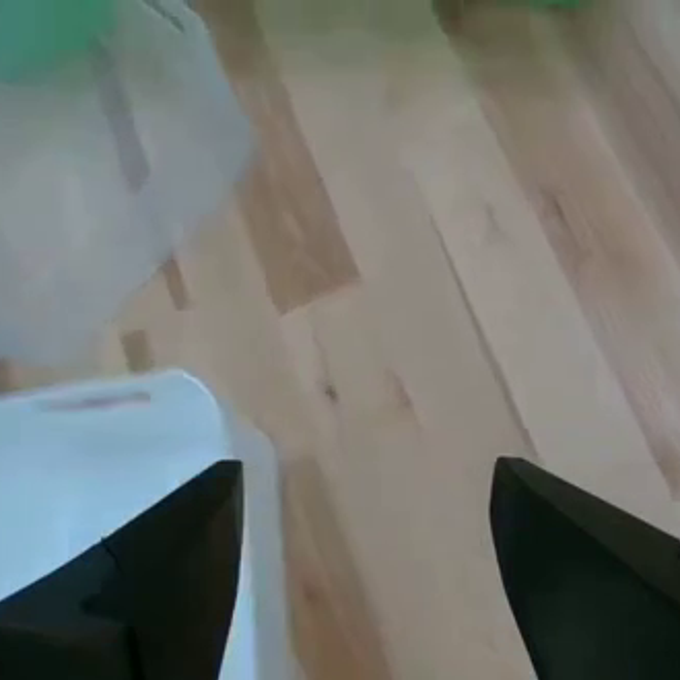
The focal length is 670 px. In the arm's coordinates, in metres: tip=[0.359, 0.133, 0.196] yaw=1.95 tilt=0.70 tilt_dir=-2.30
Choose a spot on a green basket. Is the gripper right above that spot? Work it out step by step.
Green basket: pixel (13, 38)
Spot straight below the gripper: (485, 526)
Error right in the picture ≈ -0.273 m
Error up in the picture ≈ 0.308 m
Picture right, in the arm's axes = (cos(yaw), sin(yaw)) = (cos(1.95), sin(1.95)) = (-0.370, 0.929)
Picture up, in the arm's axes = (-sin(yaw), cos(yaw)) = (-0.929, -0.370)
Move = error right * picture right + error up * picture up = -0.273 * (-0.370, 0.929) + 0.308 * (-0.929, -0.370) = (-0.185, -0.368) m
New position = tip + move = (0.359, 0.133) + (-0.185, -0.368) = (0.174, -0.235) m
Distance to move = sqrt((-0.185)^2 + (-0.368)^2) = 0.412 m
Lined up (within 0.02 m)? 0.412 >= 0.02, so no
